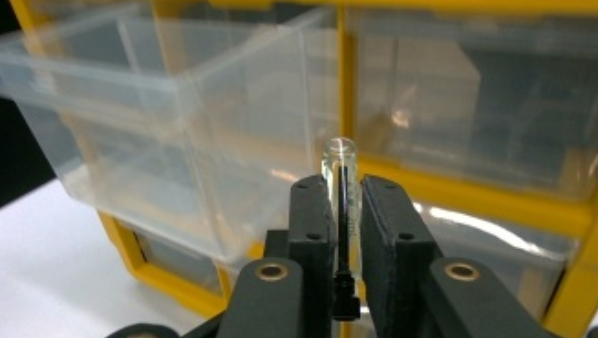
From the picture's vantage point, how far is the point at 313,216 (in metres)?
0.083

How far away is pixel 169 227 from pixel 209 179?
0.151ft

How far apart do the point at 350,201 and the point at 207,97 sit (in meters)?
0.058

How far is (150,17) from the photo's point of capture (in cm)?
23.4

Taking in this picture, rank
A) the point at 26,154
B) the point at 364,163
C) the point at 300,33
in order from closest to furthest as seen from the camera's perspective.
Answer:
the point at 300,33
the point at 364,163
the point at 26,154

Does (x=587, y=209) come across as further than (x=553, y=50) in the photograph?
Yes

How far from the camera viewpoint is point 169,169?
0.148 m

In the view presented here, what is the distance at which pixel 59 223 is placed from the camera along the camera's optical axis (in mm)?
550

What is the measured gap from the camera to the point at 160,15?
23.2 cm

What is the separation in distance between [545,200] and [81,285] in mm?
463

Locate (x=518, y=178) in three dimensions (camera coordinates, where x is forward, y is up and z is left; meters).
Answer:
(0.182, -0.004, -0.102)

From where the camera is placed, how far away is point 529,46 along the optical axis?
0.144 meters

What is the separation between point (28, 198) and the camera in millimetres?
608

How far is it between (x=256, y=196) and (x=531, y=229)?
0.423 feet

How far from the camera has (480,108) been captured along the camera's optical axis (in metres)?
0.175

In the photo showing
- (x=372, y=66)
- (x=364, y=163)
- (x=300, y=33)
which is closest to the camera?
(x=300, y=33)

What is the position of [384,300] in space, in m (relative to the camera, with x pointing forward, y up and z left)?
(0.077, -0.026, -0.017)

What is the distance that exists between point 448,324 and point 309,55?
14.4cm

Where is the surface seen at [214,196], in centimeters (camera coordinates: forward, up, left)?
(14.6, -1.0, 3.1)

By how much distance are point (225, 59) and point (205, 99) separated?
1.5 cm

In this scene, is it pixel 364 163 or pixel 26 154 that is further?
pixel 26 154

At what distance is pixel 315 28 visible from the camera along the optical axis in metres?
0.179

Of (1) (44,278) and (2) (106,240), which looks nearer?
(1) (44,278)
